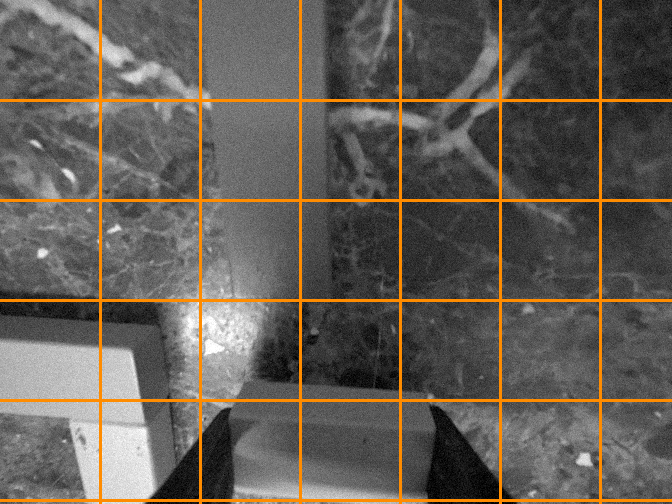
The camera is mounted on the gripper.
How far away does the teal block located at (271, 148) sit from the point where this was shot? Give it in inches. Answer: About 2.8 inches.
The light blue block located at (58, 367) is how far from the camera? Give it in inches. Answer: About 3.5 inches.
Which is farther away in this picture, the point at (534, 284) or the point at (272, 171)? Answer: The point at (534, 284).
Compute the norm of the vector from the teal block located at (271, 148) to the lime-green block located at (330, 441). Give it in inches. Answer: About 3.0 inches.
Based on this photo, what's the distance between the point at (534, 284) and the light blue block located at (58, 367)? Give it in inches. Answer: About 6.3 inches.
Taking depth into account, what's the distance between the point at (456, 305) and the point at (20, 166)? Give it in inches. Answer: About 5.9 inches.
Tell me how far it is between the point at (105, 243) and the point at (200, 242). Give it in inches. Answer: About 1.3 inches.
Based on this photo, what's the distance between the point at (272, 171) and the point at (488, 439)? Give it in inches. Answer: About 4.8 inches.
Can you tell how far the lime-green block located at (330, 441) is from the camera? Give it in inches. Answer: About 3.1 inches.
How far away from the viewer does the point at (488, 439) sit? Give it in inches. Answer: About 4.4 inches.
